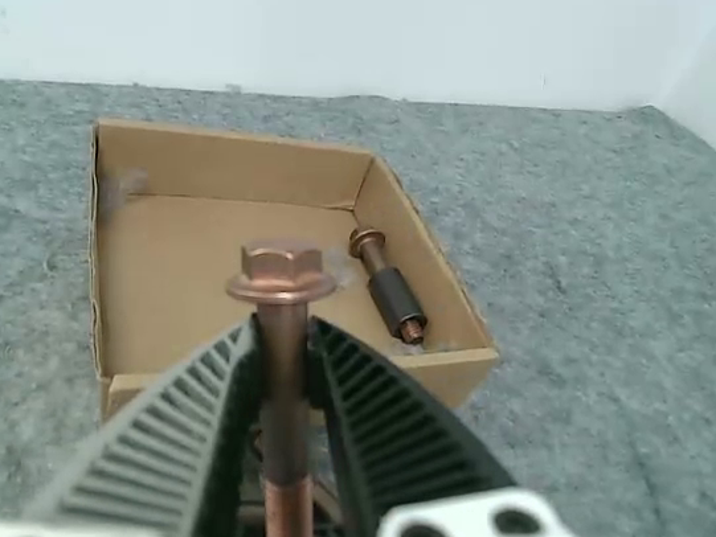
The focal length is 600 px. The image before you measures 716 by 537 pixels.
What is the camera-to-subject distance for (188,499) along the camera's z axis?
0.08 m

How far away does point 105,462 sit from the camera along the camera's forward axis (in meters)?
0.09

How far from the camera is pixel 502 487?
83mm

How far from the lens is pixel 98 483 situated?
3.27 inches

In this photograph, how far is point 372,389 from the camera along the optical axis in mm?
104

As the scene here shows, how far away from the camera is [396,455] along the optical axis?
3.54 inches

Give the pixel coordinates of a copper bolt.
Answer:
(281, 274)

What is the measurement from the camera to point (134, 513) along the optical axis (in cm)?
7.8

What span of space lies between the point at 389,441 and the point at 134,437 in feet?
0.13

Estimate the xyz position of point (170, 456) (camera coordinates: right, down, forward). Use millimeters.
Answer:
(-28, 28, 87)

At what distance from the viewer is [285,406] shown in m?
0.12

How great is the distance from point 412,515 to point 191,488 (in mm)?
30

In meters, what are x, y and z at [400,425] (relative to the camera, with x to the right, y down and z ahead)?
(0.007, 0.024, 0.094)
